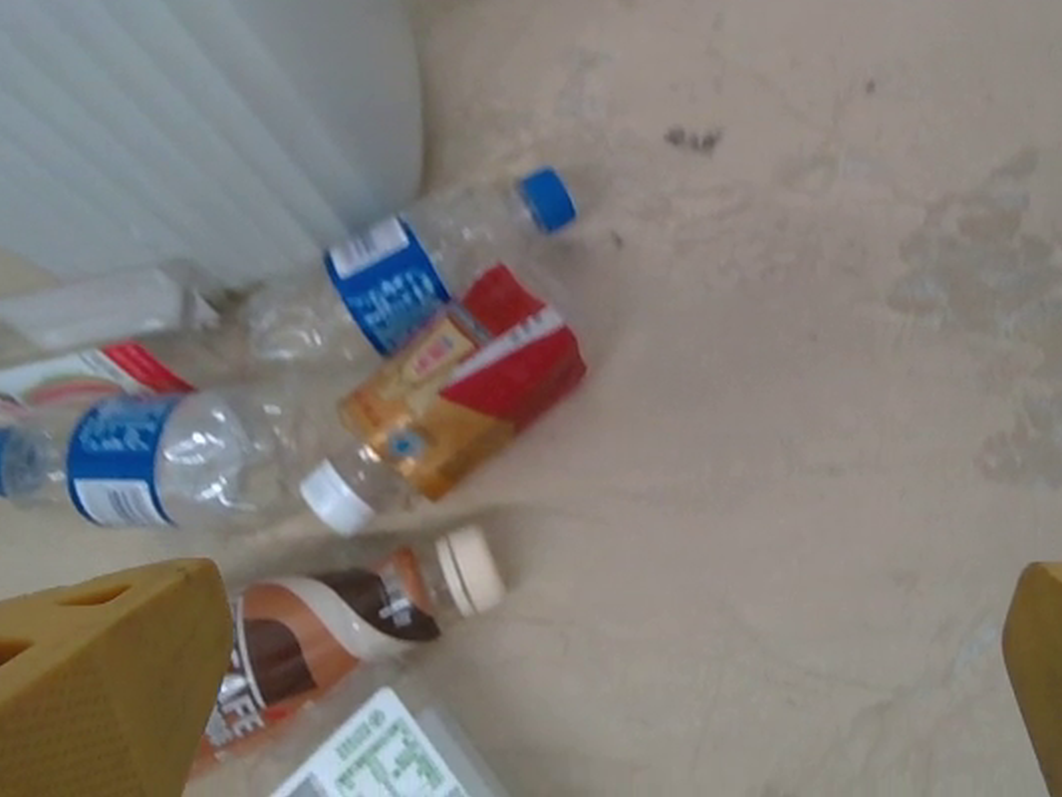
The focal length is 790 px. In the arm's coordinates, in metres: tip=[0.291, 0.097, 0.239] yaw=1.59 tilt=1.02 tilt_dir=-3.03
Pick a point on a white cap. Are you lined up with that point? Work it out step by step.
White cap: at (471, 574)
Spot straight below the gripper: (714, 725)
Error right in the picture ~ -0.087 m
Error up in the picture ~ 0.050 m
Picture right, in the arm's axes = (cos(yaw), sin(yaw)) = (cos(1.59), sin(1.59)) = (-0.019, 1.000)
Picture up, in the arm's axes = (-sin(yaw), cos(yaw)) = (-1.000, -0.019)
Move = error right * picture right + error up * picture up = -0.087 * (-0.019, 1.000) + 0.050 * (-1.000, -0.019) = (-0.048, -0.088) m
Goal = tip + move = (0.291, 0.097) + (-0.048, -0.088) = (0.243, 0.009) m
Distance to move = sqrt((-0.048)**2 + (-0.088)**2) = 0.100 m
Lined up (within 0.02 m)? 0.100 >= 0.02, so no
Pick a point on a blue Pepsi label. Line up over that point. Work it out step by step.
Blue Pepsi label: at (387, 281)
Spot straight below the gripper: (714, 725)
Error right in the picture ~ -0.128 m
Error up in the picture ~ 0.168 m
Picture right, in the arm's axes = (cos(yaw), sin(yaw)) = (cos(1.59), sin(1.59)) = (-0.019, 1.000)
Picture up, in the arm's axes = (-sin(yaw), cos(yaw)) = (-1.000, -0.019)
Move = error right * picture right + error up * picture up = -0.128 * (-0.019, 1.000) + 0.168 * (-1.000, -0.019) = (-0.166, -0.131) m
Goal = tip + move = (0.291, 0.097) + (-0.166, -0.131) = (0.125, -0.034) m
Distance to move = sqrt((-0.166)**2 + (-0.131)**2) = 0.211 m
Lined up to begin with (within 0.02 m)? 0.211 >= 0.02, so no
